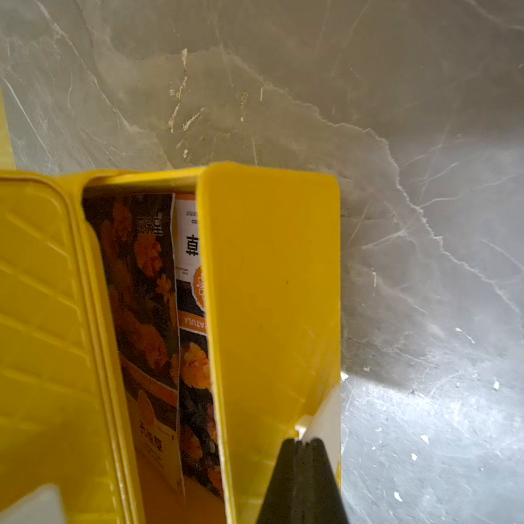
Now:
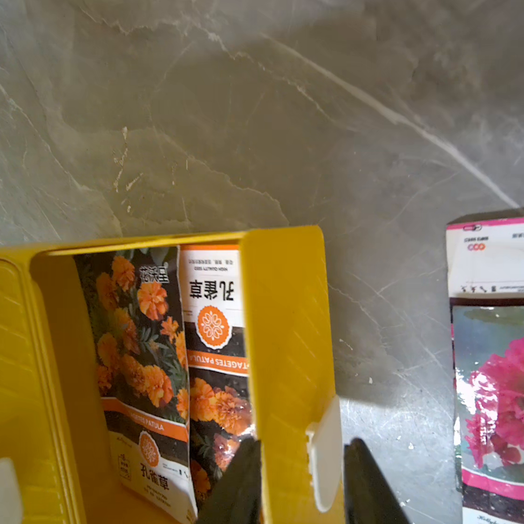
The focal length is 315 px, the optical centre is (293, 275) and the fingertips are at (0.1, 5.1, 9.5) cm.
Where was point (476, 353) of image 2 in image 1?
out of view
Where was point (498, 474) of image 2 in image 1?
out of view
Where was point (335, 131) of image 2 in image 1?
[491, 32]
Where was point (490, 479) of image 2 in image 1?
out of view
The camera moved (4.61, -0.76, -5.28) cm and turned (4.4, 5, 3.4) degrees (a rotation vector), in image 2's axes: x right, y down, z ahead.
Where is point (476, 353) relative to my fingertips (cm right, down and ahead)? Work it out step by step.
Match in image 1: out of view, so can't triangulate
Estimated depth ≈ 19.3 cm
Right of the camera ≈ 11.2 cm
Down from the camera ≈ 4.4 cm
From the fingertips = (right, down, depth) − fingertips = (11.2, 4.4, 19.3) − (0.1, 5.1, 9.5) = (11.1, -0.7, 9.8) cm
Would the fingertips close on that exact spot? no
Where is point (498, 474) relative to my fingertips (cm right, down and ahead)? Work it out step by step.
Match in image 1: out of view, so can't triangulate
Estimated depth ≈ 20.1 cm
Right of the camera ≈ 13.1 cm
Down from the camera ≈ 11.9 cm
From the fingertips = (right, down, depth) − fingertips = (13.1, 11.9, 20.1) − (0.1, 5.1, 9.5) = (13.0, 6.8, 10.6) cm
Would the fingertips close on that exact spot? no
